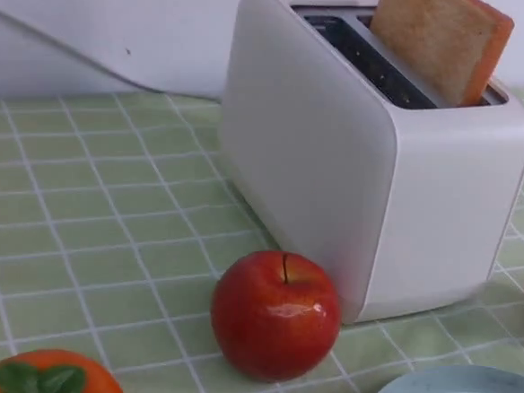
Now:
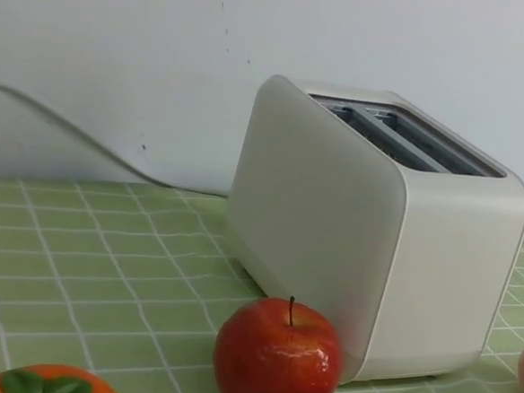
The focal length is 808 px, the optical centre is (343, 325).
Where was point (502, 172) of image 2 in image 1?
[505, 96]
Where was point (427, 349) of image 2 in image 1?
[430, 285]
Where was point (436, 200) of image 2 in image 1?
[431, 140]
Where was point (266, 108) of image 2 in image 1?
[250, 27]
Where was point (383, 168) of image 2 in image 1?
[372, 110]
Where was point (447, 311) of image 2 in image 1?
[449, 247]
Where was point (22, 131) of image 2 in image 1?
[1, 51]
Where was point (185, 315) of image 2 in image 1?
[183, 253]
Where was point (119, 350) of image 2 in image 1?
[118, 302]
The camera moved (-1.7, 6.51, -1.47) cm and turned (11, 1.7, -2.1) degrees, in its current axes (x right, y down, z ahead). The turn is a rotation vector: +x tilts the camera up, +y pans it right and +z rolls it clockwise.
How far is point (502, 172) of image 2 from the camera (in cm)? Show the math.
In image 1: (505, 96)
Lens distortion: small
Without the rotation = (505, 96) rotated by (-11, -1.7, 2.1) degrees = (480, 263)
Parallax in y = 263 − 172 = 91 px
Pixels from centre = 263 − 325 = -62 px
Depth = (focal length × move down − pixels from centre × move ahead) / parallax = (808 × 6.51 − (-62) × (-1.47)) / 91 = (5260.08 − 91.14) / 91 = 5168.94 / 91 = 56.8 cm
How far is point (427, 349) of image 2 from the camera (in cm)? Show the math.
In image 1: (430, 285)
Lens distortion: small
Without the rotation = (430, 285) rotated by (-11, -1.7, 2.1) degrees = (405, 444)
Parallax in y = 444 − 349 = 95 px
Pixels from centre = 444 − 325 = 119 px
Depth = (focal length × move down − pixels from centre × move ahead) / parallax = (808 × 6.51 − 119 × (-1.47)) / 95 = (5260.08 − (-174.93)) / 95 = 5435.01 / 95 = 57.2 cm
